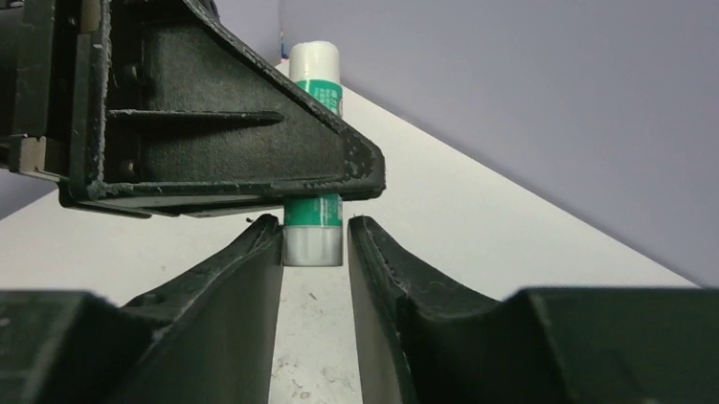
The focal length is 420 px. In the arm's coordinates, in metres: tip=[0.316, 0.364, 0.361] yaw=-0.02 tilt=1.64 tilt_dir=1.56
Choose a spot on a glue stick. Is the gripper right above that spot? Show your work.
Glue stick: pixel (313, 214)
Spot straight below the gripper: (315, 224)
Error right in the image: about -0.001 m
Error up in the image: about -0.013 m, ignoring height (the point only appears above the landing spot because of the viewpoint)
Image right, in the arm's axes = (cos(yaw), sin(yaw)) = (cos(-0.02), sin(-0.02)) = (1.000, -0.020)
Image up, in the arm's axes = (-sin(yaw), cos(yaw)) = (0.020, 1.000)
Move = error right * image right + error up * image up = -0.001 * (1.000, -0.020) + (-0.013) * (0.020, 1.000) = (-0.001, -0.013) m
Goal = tip + move = (0.316, 0.364) + (-0.001, -0.013) = (0.315, 0.351) m
Distance to move = sqrt((-0.001)^2 + (-0.013)^2) = 0.013 m
Lined up (within 0.02 m)? 0.013 < 0.02, so yes
